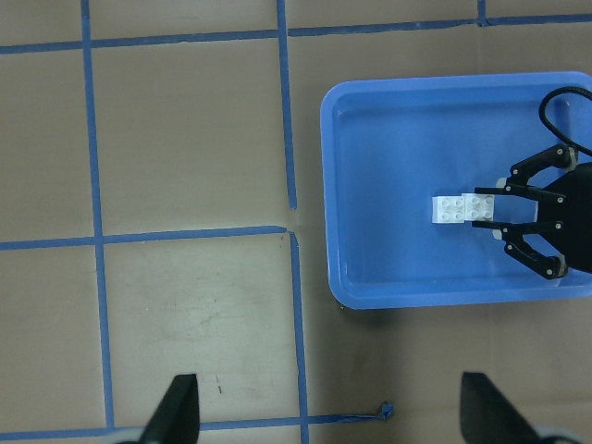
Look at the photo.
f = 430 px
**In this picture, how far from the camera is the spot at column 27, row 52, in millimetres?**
Estimated at 529 millimetres.

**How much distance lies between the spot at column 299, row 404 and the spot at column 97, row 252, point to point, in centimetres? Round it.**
About 31 centimetres apart.

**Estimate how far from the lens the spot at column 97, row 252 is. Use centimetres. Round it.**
Close to 53 centimetres.

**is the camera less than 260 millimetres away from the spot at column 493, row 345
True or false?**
False

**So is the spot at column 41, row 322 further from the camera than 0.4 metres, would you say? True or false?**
True

